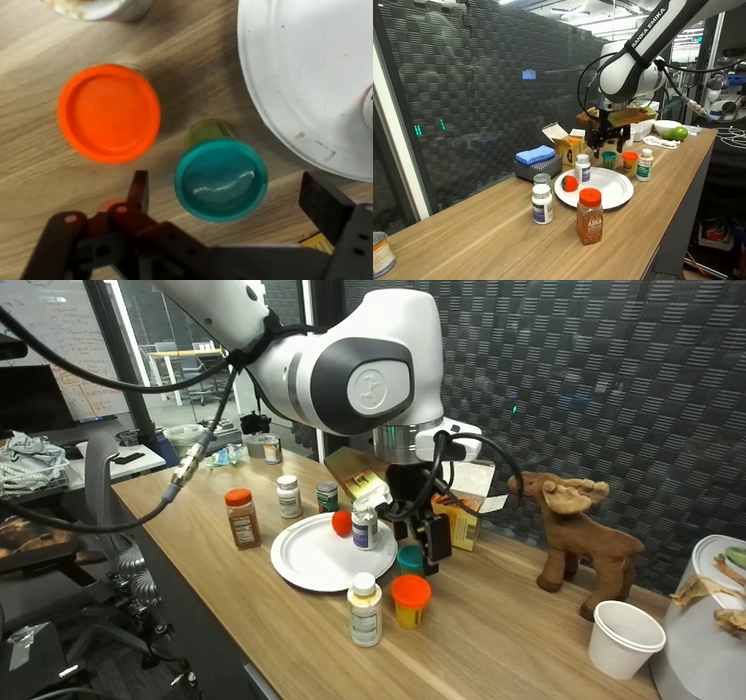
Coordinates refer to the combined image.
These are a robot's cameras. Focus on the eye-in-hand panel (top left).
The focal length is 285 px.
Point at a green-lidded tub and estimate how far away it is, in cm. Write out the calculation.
Location: (221, 179)
Edge pixels: (180, 159), (266, 190)
Size in pixels = √((266 - 180)² + (190 - 159)²) = 91 px
Actual size ≈ 5.0 cm
Depth = focal length · actual size / size in pixels = 285 · 5.0 / 91 = 15.7 cm
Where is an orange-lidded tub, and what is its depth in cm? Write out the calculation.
Location: (109, 113)
Edge pixels: (57, 113), (160, 113)
Size in pixels = 160 - 57 = 103 px
Actual size ≈ 5.1 cm
Depth = focal length · actual size / size in pixels = 285 · 5.1 / 103 = 14.1 cm
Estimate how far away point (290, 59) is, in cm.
17.6
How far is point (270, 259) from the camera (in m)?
0.090
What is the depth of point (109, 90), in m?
0.139
